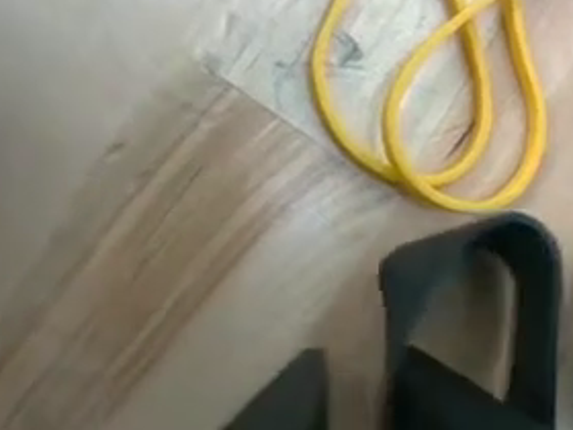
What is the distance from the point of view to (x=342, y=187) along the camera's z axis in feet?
0.36

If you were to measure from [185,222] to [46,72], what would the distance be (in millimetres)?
31

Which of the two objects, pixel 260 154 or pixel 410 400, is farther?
pixel 260 154

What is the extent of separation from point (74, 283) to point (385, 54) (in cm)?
6.3

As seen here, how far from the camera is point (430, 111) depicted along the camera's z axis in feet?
0.37

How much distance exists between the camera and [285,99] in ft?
0.36

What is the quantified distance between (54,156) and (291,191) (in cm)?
3.8

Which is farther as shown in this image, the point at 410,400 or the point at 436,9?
the point at 436,9

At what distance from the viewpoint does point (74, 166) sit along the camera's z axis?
105 mm

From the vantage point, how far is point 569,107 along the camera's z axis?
0.12 metres

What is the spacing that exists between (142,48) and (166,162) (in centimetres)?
1.8

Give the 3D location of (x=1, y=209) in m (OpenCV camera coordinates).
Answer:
(-0.044, -0.001, 0.103)

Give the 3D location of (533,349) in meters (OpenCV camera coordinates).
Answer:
(0.041, 0.022, 0.108)

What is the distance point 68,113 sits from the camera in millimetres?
105

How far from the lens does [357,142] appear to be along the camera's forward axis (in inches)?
4.40

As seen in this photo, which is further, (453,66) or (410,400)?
(453,66)

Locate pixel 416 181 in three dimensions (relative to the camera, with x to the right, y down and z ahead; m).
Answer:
(0.022, -0.005, 0.110)

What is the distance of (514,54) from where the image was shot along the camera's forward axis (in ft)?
0.38

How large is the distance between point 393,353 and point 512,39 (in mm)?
58

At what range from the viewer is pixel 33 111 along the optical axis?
0.341 ft

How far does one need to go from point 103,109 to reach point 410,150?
5.1cm
